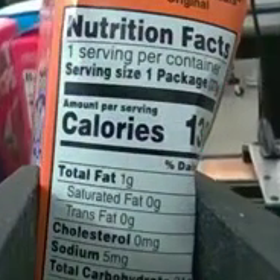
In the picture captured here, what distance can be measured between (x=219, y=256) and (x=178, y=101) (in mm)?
27

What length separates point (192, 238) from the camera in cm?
9.5

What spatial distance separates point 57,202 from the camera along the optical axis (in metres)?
0.091

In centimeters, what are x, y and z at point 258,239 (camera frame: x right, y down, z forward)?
(1.7, 1.4, 7.6)

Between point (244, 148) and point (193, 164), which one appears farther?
point (244, 148)

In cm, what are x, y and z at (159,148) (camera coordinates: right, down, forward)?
(0.3, 0.1, 9.1)

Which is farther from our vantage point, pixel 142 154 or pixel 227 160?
pixel 227 160

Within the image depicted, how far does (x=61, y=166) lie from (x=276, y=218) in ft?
0.122

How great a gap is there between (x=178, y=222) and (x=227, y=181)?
556 mm

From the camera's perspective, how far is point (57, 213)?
0.091 metres

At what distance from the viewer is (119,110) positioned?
9.0cm

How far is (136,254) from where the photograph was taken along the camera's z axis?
9.2 centimetres

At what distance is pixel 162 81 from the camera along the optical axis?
91 mm

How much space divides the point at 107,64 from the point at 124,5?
1.1 cm

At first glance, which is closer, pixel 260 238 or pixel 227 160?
pixel 260 238

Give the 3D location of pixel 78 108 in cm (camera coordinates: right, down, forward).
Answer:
(-1.1, -0.6, 8.9)

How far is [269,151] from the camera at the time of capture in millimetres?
688

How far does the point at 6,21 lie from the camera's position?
0.261m

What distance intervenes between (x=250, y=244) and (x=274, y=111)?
0.737 metres

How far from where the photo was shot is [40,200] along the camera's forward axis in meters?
0.092
